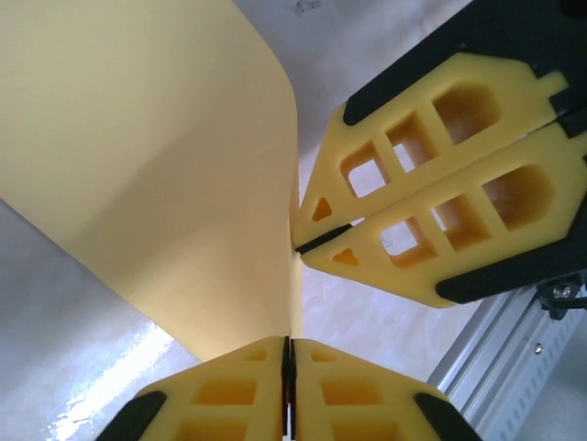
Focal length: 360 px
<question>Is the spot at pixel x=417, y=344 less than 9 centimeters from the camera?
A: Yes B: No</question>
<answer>B: No</answer>
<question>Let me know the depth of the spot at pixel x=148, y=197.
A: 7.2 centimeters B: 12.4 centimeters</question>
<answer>B: 12.4 centimeters</answer>
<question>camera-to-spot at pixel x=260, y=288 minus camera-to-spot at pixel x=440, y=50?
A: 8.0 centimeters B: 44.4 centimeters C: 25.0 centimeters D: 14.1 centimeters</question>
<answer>A: 8.0 centimeters</answer>
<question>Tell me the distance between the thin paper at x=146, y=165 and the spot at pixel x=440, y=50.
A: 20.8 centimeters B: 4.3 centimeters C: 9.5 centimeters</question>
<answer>C: 9.5 centimeters</answer>
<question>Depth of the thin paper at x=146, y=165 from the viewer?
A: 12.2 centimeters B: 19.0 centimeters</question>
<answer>A: 12.2 centimeters</answer>
